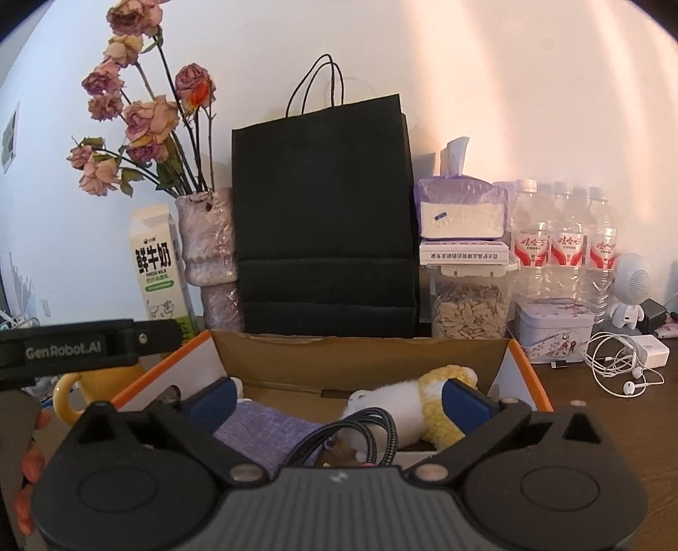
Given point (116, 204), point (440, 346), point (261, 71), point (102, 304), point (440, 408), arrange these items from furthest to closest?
point (102, 304)
point (116, 204)
point (261, 71)
point (440, 346)
point (440, 408)

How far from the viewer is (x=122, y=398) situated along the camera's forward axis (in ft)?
0.713

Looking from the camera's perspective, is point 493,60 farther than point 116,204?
No

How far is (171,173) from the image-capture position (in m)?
0.420

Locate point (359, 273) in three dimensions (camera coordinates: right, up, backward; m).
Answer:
(0.024, 0.042, -0.398)

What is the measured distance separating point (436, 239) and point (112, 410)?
334mm

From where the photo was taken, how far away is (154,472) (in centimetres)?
4.9

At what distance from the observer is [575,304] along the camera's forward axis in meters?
0.345

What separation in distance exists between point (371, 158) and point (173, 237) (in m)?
0.328

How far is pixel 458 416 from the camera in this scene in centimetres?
11.2

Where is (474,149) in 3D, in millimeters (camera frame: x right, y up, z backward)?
(201, 234, -400)

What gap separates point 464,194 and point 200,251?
0.378 meters

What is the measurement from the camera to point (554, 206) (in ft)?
1.212

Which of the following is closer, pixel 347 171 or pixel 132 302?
pixel 347 171

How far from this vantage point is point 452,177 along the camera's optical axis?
0.310m

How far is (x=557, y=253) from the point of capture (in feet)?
1.207

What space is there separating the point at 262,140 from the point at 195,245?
0.188 metres

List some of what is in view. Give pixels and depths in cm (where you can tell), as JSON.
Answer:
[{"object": "purple cloth", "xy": [270, 428], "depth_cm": 25.2}, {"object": "coiled cable", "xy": [364, 429]}, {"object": "yellow-and-white plush", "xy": [423, 398], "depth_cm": 23.4}]
